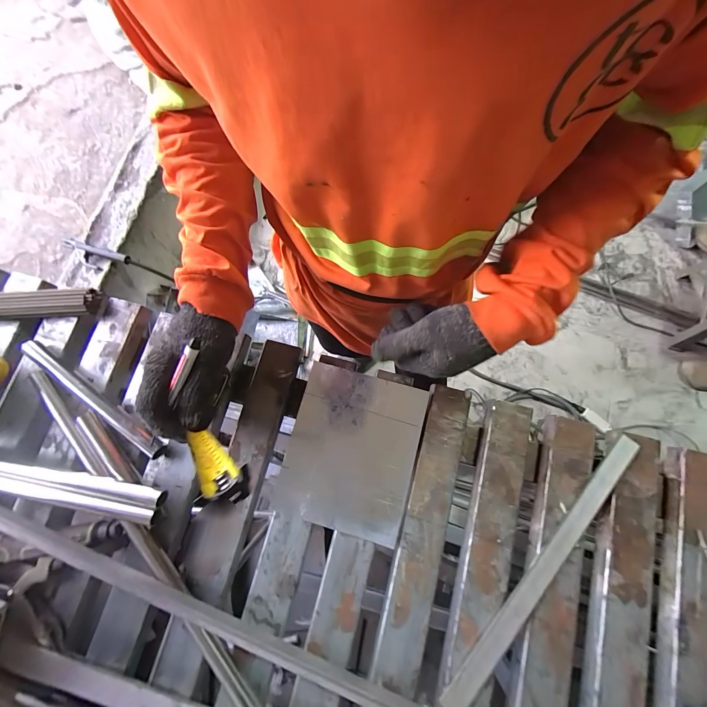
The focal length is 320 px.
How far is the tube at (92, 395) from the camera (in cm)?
39.7
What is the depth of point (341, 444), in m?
0.381
